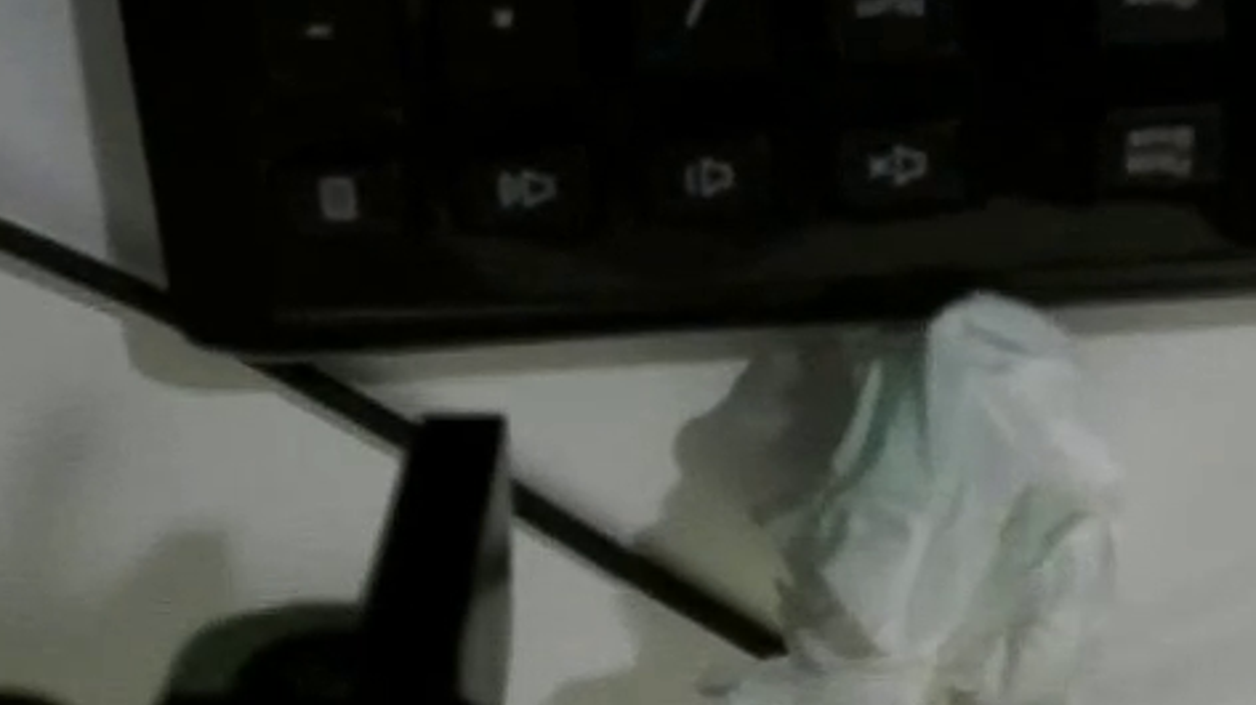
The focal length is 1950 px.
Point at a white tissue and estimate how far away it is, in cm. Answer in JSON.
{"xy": [940, 530], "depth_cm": 19.8}
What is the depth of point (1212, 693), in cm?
25.1
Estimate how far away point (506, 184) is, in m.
0.20
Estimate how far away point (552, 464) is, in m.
0.24
